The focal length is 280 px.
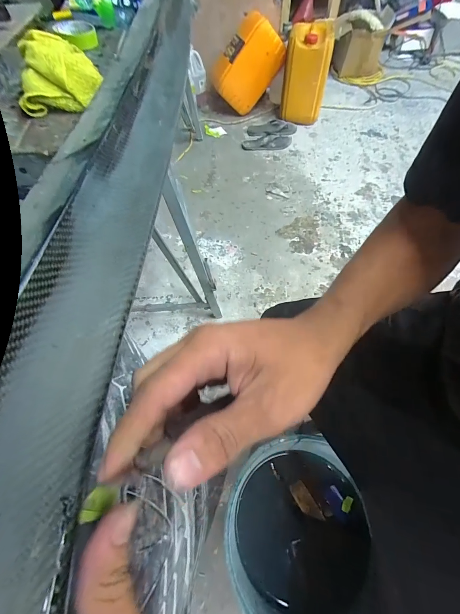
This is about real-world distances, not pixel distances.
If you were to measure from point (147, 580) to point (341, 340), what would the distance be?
173 mm

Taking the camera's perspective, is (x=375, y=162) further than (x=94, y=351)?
Yes

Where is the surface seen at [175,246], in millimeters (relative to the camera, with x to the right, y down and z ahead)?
(-240, -266, 1238)

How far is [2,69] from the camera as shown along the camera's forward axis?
146.3 cm

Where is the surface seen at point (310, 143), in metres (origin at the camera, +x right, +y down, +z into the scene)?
(0.460, -0.940, 1.613)

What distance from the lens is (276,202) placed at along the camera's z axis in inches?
53.82

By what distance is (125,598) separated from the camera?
0.12 m

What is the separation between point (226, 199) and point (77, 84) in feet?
3.33

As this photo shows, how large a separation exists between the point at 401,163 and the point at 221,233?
1030 mm

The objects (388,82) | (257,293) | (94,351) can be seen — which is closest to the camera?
(94,351)

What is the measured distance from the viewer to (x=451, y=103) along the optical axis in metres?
0.22

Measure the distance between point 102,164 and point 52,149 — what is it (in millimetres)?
233

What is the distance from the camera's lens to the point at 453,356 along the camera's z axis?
0.34 m

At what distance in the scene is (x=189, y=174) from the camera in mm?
1521

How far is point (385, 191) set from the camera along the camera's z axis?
138.4 centimetres

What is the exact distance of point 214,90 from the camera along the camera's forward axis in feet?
5.97

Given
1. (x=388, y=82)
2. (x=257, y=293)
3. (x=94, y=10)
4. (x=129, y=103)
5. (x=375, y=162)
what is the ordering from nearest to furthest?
(x=129, y=103) → (x=94, y=10) → (x=257, y=293) → (x=375, y=162) → (x=388, y=82)

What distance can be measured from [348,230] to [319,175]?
0.39 meters

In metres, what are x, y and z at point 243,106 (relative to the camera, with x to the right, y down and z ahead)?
(0.082, -1.232, 1.729)

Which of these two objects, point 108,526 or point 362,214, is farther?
point 362,214

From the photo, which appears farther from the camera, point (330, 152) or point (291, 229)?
point (330, 152)

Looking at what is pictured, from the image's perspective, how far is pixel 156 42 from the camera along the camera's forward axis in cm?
39.6

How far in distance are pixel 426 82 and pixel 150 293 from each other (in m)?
2.42
